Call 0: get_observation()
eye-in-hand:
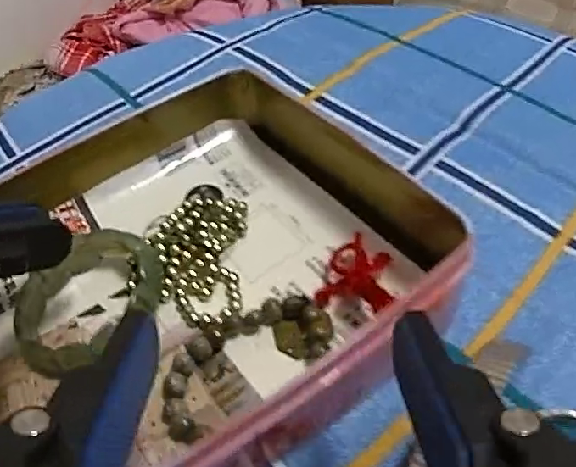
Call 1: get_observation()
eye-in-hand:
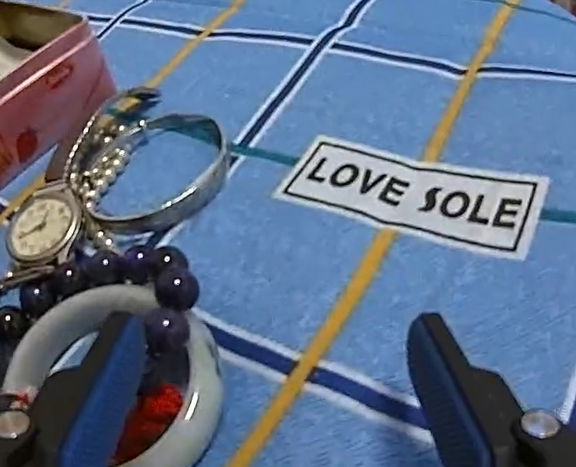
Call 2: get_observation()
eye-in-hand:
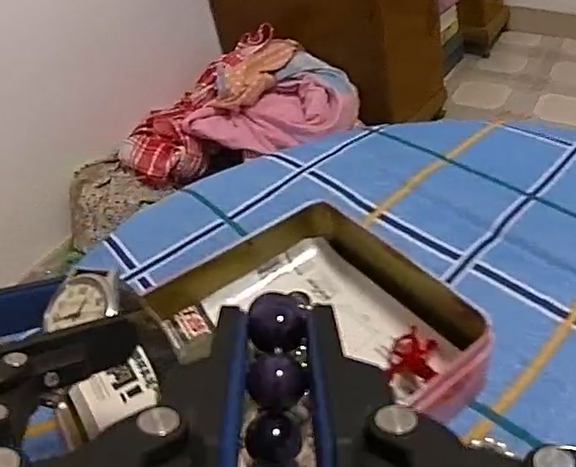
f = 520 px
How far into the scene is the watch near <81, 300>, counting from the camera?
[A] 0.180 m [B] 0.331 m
A

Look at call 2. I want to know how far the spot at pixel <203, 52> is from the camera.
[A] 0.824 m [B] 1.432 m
B

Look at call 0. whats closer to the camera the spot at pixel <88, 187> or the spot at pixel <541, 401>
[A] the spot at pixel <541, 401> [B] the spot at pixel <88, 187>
A

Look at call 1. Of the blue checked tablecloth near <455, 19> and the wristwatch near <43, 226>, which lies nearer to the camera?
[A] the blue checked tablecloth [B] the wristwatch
B

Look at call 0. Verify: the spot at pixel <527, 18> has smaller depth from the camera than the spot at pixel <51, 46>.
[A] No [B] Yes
A

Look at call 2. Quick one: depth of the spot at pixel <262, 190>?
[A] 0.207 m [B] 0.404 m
B

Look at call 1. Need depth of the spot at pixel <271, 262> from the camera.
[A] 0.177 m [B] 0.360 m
A

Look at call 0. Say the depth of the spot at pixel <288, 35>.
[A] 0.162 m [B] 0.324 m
B

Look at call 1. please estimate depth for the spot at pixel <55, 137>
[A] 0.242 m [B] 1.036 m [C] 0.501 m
A

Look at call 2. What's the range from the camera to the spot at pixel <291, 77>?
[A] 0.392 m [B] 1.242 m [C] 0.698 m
B

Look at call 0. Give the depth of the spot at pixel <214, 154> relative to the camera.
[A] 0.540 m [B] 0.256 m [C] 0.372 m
B

